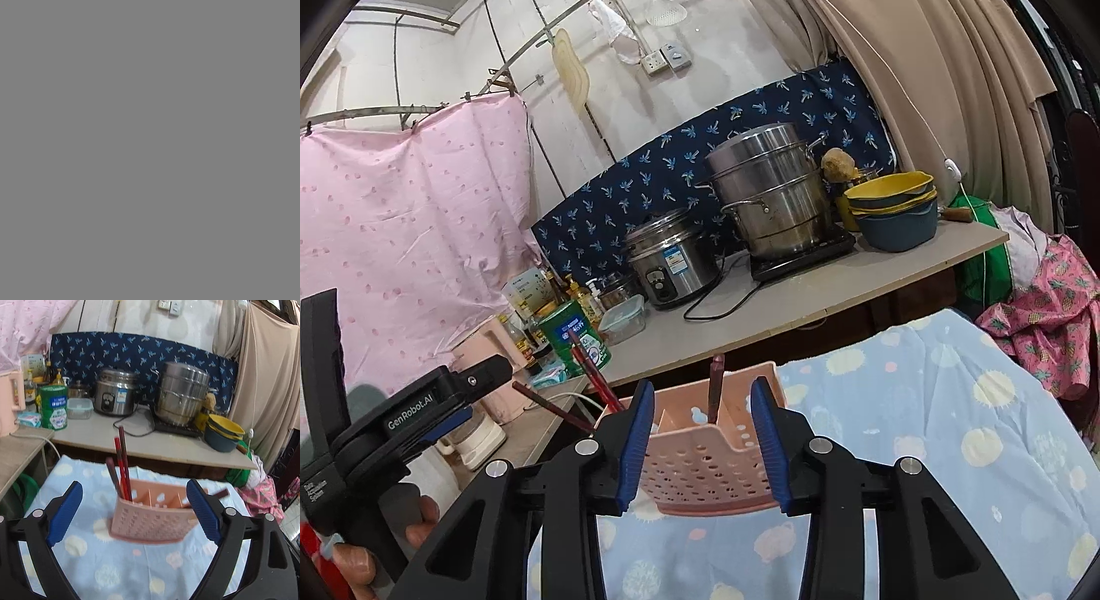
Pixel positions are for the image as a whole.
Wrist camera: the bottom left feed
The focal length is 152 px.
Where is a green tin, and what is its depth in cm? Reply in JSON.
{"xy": [53, 407], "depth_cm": 54.9}
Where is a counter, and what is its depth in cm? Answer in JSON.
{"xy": [157, 447], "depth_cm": 64.9}
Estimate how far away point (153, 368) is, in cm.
96.3
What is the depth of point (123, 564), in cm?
22.7
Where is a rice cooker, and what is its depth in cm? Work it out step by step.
Pixel: (114, 395)
Edge pixels: (95, 390), (135, 395)
Apparent size = √((135 - 95)² + (395 - 390)²) = 40 px
Physical size ≈ 22.2 cm
Distance = focal length · physical size / apparent size = 152 · 22.2 / 40 = 84.4 cm
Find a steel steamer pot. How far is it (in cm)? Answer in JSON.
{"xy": [181, 392], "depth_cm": 68.6}
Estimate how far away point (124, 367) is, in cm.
97.2
